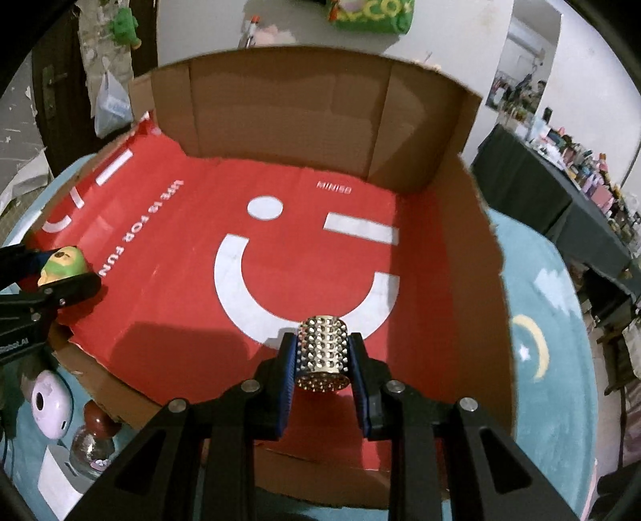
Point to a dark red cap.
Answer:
(99, 419)

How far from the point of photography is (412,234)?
20.3cm

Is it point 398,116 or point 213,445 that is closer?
point 213,445

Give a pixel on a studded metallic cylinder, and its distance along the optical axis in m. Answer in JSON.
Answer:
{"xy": [323, 352], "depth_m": 0.102}

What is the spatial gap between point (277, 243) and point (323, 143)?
0.121 metres

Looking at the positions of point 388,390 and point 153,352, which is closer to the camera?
point 388,390

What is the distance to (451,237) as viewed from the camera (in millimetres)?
159

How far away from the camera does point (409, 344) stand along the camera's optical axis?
14.4 cm

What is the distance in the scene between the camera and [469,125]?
0.144 metres

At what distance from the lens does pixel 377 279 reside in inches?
6.97

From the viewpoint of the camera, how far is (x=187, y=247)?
174 millimetres

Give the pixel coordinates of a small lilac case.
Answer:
(51, 403)

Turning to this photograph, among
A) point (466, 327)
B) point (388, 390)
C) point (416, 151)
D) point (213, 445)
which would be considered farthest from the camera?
point (416, 151)

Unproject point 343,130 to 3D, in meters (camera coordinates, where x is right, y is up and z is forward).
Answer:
(0.022, 0.144, 0.207)

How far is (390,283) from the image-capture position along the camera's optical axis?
17.5cm

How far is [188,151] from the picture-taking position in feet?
0.831

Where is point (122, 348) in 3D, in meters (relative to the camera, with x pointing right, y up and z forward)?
(-0.134, -0.047, 0.120)

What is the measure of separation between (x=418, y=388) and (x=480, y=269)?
7.6 centimetres

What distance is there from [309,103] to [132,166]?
0.695ft

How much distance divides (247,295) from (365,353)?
92mm
